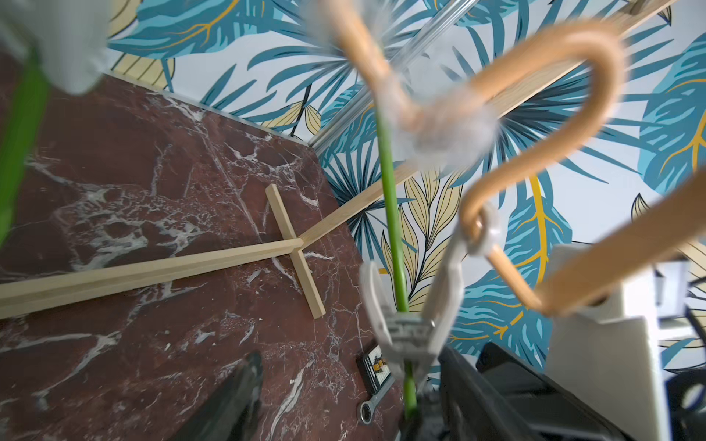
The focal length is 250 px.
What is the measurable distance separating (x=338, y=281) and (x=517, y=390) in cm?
47.8

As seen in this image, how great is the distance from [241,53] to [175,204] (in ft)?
1.03

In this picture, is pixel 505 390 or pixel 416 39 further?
pixel 416 39

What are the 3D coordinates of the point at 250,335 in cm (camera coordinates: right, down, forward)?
(-15.0, 16.0, 36.5)

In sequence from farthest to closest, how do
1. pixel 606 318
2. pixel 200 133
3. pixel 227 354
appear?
pixel 200 133
pixel 227 354
pixel 606 318

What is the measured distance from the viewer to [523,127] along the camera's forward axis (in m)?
0.56

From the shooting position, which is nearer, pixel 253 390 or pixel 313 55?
pixel 253 390

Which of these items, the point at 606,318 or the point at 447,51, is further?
the point at 447,51

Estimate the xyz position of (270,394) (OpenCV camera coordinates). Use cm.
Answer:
(-11.5, 23.1, 34.8)

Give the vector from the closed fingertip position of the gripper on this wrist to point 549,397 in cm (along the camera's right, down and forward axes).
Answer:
(9.8, 3.2, 2.7)

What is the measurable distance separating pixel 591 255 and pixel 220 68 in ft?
2.00

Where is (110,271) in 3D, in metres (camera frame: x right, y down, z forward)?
(-0.237, 0.047, 0.242)

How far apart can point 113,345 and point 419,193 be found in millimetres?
634

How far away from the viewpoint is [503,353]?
0.517ft

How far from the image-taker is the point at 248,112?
2.016ft

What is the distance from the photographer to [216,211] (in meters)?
0.42

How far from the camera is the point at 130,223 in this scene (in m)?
0.31

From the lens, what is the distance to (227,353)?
0.33 meters

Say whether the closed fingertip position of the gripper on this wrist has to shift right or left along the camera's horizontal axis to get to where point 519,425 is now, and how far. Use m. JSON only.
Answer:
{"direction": "right", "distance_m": 0.041}

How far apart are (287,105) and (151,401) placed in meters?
0.61

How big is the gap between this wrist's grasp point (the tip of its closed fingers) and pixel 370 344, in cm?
52.1

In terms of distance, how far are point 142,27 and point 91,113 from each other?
6.12 inches

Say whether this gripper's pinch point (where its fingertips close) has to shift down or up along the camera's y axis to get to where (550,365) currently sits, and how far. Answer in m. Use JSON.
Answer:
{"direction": "down", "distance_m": 0.032}

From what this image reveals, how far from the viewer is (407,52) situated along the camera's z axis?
2.199 feet

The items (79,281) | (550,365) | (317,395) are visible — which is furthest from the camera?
(317,395)

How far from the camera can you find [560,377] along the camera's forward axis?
0.14 metres

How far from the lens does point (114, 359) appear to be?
0.25 metres
